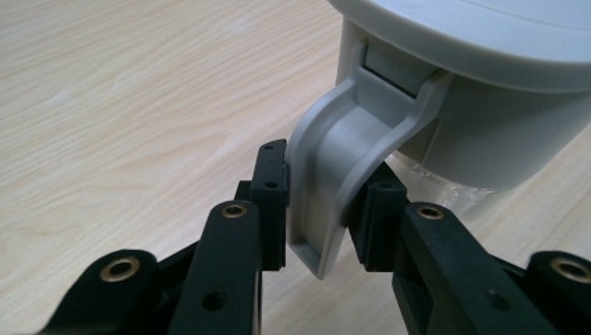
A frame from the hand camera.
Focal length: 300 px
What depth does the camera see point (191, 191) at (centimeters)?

16.8 cm

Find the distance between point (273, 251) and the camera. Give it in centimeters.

8.3 cm

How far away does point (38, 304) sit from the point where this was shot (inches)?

5.4 in

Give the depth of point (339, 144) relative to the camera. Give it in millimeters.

83 mm

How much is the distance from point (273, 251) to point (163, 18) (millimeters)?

269 mm

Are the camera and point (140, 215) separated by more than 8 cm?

Yes

